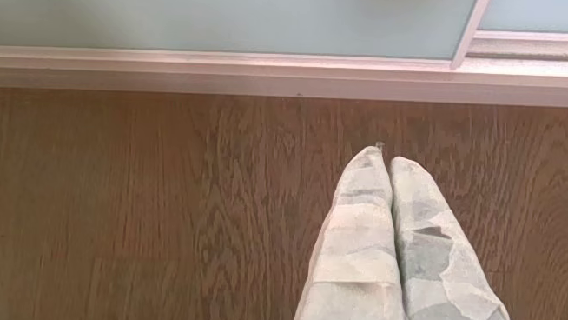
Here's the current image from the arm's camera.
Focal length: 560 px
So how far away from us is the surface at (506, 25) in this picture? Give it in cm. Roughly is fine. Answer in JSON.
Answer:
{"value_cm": 59}
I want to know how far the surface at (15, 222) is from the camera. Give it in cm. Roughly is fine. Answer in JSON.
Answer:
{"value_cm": 76}
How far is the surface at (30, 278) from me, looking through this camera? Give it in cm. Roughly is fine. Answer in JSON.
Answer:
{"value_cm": 73}
